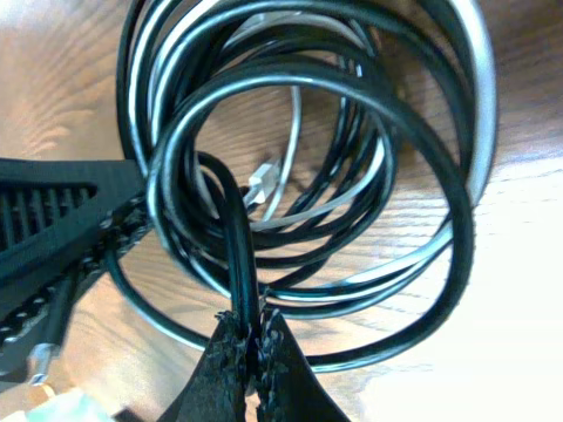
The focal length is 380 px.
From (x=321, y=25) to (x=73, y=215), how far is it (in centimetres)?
10.1

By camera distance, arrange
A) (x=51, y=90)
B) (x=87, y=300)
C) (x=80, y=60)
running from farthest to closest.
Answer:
(x=87, y=300) → (x=51, y=90) → (x=80, y=60)

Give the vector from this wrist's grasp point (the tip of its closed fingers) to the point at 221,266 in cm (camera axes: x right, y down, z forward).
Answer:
(-1.0, -1.6, 2.8)

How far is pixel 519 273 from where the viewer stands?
0.137m

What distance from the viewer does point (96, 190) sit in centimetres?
11.7

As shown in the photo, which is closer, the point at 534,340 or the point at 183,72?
the point at 183,72

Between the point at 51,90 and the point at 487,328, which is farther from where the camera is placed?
the point at 51,90

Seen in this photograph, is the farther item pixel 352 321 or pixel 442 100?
pixel 352 321

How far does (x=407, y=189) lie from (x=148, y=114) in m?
0.101

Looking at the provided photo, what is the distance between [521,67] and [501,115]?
1.4cm

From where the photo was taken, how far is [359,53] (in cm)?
13.0

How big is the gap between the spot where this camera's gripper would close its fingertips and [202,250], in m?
0.038

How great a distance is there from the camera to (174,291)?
319 mm

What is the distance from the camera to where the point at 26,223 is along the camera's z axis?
10.6cm

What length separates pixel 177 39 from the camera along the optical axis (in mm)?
105

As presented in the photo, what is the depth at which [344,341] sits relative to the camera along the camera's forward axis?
20.1 centimetres

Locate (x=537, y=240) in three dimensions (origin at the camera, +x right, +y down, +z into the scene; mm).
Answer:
(82, 10, 130)

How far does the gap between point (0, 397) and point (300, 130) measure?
0.923 m

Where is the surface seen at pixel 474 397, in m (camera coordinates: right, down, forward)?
(0.078, 0.076, 0.162)

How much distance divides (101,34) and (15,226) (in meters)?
0.232

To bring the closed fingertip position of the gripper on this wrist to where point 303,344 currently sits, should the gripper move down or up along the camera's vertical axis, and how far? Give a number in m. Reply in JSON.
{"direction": "down", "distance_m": 0.043}

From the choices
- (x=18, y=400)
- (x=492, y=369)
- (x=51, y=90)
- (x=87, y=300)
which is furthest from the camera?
(x=18, y=400)

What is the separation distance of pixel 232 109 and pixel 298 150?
49 mm

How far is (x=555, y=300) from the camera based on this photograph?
0.132 m

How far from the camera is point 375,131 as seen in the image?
14.8 centimetres

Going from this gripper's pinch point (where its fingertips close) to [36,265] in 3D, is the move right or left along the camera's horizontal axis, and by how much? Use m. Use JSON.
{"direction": "left", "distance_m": 0.059}

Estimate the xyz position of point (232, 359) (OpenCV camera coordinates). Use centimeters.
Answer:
(-1.0, 2.9, 7.3)
